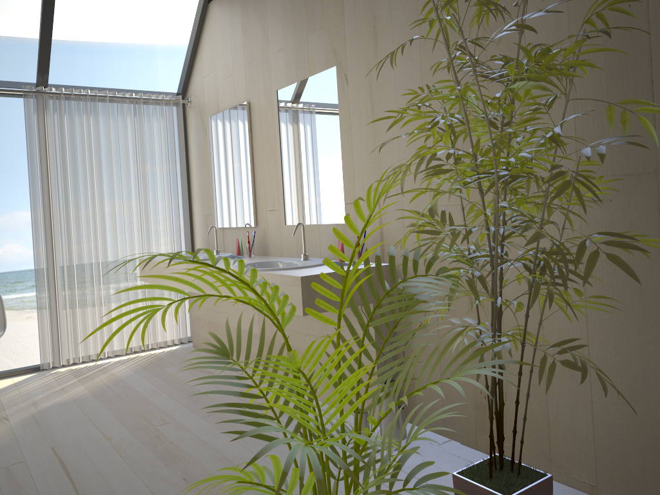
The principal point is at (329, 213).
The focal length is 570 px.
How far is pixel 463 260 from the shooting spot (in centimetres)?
166

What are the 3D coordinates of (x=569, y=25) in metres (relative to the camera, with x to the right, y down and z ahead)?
(0.83, -0.65, 1.98)

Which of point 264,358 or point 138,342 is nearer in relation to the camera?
point 264,358

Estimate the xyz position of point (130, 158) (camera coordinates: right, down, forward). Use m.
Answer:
(-1.61, -0.44, 4.60)

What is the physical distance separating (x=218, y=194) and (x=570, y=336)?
2994 mm

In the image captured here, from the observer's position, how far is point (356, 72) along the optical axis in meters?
2.97

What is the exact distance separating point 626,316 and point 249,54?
2.92m

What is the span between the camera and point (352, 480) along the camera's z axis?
1.23 meters

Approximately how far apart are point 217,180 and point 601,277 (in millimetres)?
3092

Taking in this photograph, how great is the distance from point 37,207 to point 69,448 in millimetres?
2041

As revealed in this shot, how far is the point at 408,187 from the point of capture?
2.69 meters

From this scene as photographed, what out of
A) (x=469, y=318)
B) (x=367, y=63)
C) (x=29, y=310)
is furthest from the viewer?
(x=29, y=310)

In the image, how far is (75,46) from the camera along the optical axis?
13.7 m

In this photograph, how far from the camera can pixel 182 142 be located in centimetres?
479

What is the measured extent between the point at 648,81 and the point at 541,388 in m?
1.15

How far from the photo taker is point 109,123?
4.45 metres

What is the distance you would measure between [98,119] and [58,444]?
2.51m

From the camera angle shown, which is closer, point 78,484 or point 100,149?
point 78,484

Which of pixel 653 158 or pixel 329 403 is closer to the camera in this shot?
pixel 653 158

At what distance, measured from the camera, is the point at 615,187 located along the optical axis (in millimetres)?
1881

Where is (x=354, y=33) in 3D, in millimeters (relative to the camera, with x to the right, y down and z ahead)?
(129, -932, 2963)

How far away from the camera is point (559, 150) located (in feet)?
6.69

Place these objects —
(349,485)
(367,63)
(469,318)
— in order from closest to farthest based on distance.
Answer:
1. (349,485)
2. (469,318)
3. (367,63)
